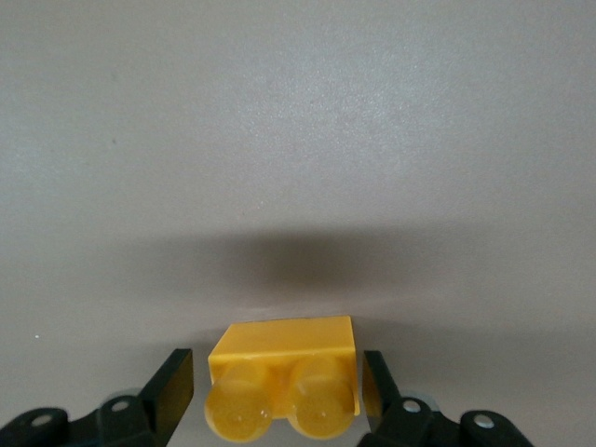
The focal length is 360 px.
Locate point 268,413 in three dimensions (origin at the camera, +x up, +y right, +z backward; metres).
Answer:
(-0.070, -0.012, -0.135)

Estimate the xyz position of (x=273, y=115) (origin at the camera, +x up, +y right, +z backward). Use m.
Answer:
(0.054, -0.013, -0.173)

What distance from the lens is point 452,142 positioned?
0.169 m

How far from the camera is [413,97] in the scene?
0.168 metres

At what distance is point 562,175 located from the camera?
168 millimetres

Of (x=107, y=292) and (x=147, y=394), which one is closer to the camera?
(x=147, y=394)

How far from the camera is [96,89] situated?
6.97 inches

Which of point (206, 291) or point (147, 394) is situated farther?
point (206, 291)

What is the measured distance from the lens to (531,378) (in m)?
0.180

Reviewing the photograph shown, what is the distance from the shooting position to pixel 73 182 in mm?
184

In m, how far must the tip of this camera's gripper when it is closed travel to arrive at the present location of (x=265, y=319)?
0.027

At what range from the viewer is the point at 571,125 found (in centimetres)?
16.5

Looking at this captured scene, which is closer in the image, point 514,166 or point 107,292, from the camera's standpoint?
point 514,166

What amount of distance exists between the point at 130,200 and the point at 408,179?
13.9 centimetres

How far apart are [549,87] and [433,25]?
0.060 metres

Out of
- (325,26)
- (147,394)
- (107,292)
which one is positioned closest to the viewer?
(147,394)

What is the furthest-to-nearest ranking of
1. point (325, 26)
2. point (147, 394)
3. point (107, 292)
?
point (107, 292) > point (325, 26) > point (147, 394)

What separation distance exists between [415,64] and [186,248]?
142mm

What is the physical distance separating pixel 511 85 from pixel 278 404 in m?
0.174

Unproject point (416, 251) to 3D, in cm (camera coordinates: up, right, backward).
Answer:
(-1.2, 5.7, -17.6)

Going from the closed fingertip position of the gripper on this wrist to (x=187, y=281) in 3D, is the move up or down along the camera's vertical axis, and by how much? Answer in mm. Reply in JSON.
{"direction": "up", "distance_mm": 34}

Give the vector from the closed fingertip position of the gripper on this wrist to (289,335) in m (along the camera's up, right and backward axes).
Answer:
(0.013, 0.005, -0.001)

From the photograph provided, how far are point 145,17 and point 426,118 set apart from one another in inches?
5.61

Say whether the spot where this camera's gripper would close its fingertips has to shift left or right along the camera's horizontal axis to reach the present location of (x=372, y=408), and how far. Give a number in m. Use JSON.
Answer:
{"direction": "right", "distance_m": 0.036}

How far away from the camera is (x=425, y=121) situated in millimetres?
169

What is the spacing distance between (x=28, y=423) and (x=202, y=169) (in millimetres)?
118

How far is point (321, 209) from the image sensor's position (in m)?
0.177
